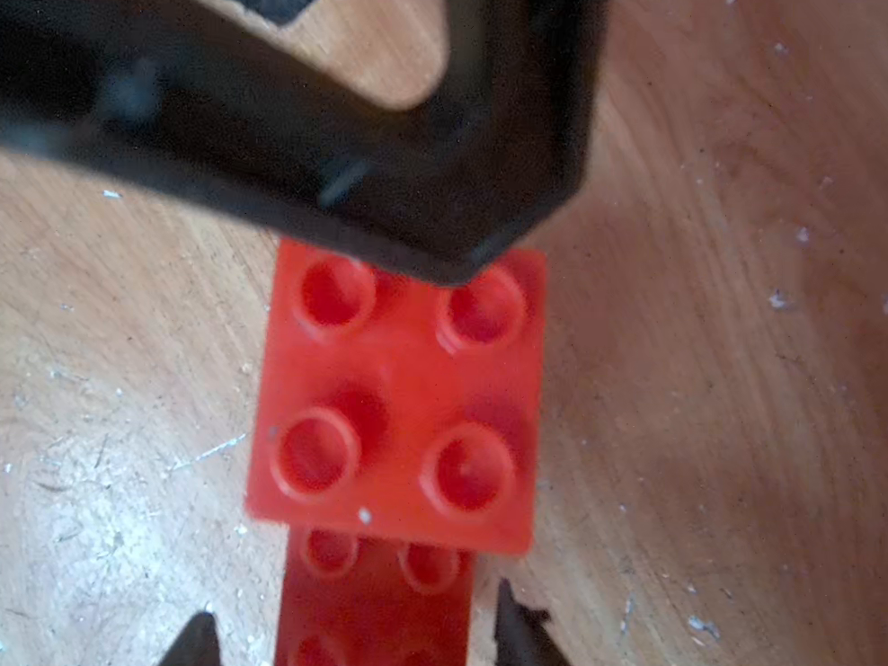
**Question:** how do i move the hand so it points straight at the red studded lego brick near [398, 395], left/right and up/down
Use millimetres.
**Answer:** Roughly 4 millimetres right and 44 millimetres up.

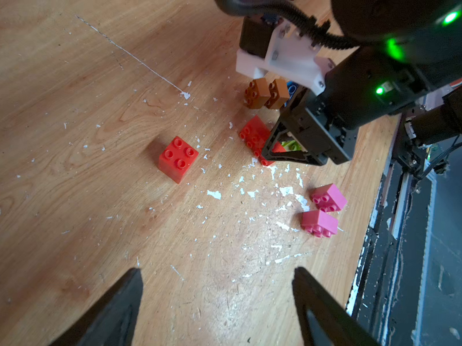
**Question:** how do i move the hand so it points straight at the brown lego brick near [256, 94], left/right and up/down
Use millimetres.
**Answer:** Roughly 59 millimetres right and 49 millimetres up.

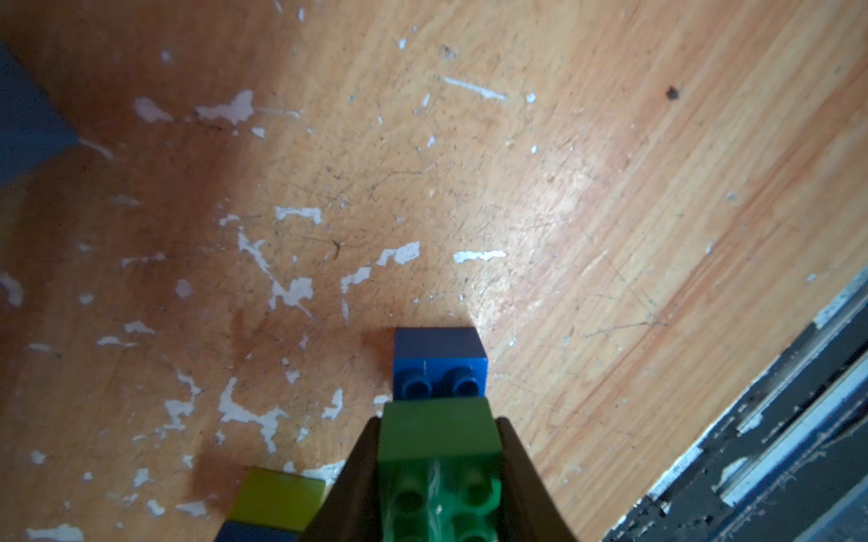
**Question:** how do i move the hand so it points straight at the studded blue brick near [441, 360], left/right and up/down
Use millimetres.
**Answer:** Roughly 1 millimetre right and 17 millimetres up.

